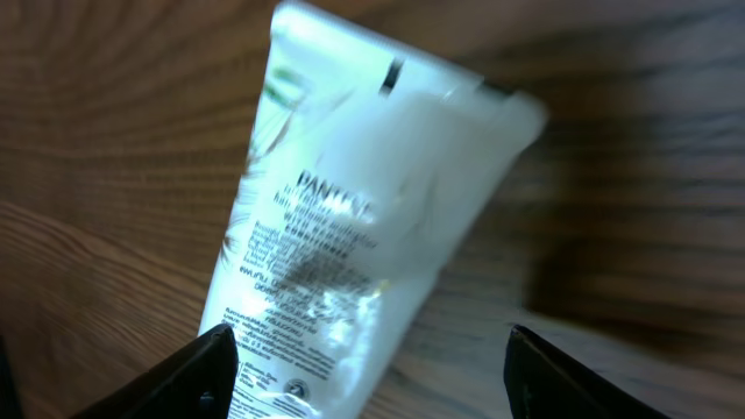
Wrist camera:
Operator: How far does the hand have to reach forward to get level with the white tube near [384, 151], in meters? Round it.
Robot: Still 0.02 m.
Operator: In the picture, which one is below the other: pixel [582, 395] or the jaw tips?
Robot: In the picture, pixel [582, 395] is below the jaw tips.
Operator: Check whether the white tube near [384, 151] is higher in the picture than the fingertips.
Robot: Yes.
